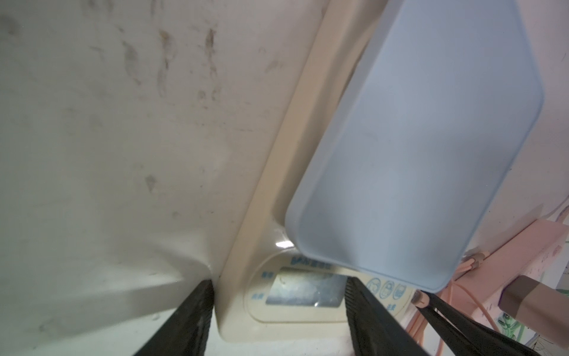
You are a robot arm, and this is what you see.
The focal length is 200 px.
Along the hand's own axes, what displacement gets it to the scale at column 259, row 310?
left by 10mm / down by 5mm / back by 7mm
